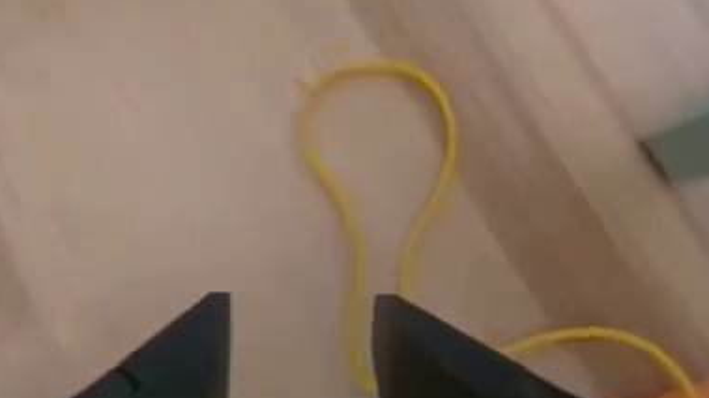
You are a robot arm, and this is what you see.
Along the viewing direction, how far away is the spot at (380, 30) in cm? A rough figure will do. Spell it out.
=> Seventeen centimetres
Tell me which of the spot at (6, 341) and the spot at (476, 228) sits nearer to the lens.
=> The spot at (6, 341)
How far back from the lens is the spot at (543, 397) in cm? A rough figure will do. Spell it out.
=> Seven centimetres
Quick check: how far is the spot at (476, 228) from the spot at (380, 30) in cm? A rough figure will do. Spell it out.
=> Six centimetres
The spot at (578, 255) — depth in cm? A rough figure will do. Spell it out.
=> Seventeen centimetres
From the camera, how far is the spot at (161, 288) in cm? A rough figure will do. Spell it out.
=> Fourteen centimetres
